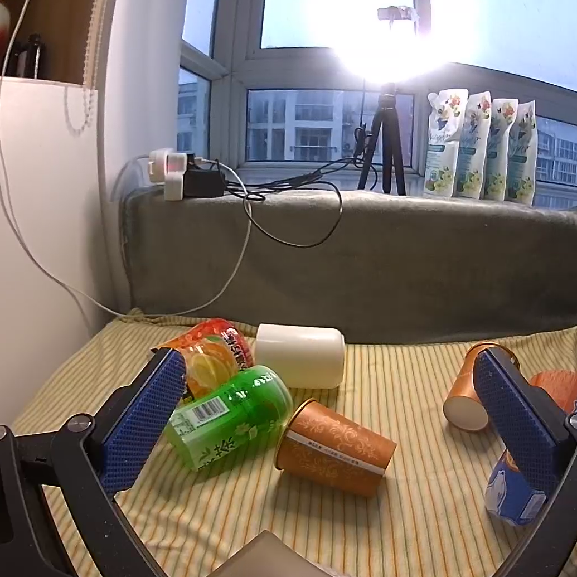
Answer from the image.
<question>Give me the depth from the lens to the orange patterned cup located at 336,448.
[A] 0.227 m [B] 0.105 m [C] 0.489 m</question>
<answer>A</answer>
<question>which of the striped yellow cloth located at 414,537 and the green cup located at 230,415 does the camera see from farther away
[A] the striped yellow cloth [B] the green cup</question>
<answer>B</answer>
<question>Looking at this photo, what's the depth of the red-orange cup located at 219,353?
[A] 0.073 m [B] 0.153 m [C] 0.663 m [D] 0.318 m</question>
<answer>D</answer>
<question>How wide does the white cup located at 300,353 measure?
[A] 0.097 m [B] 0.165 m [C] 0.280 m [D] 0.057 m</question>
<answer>A</answer>
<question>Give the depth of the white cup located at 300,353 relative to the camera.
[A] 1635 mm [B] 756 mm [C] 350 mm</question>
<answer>C</answer>
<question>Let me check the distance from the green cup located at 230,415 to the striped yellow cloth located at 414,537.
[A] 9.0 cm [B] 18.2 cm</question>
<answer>B</answer>
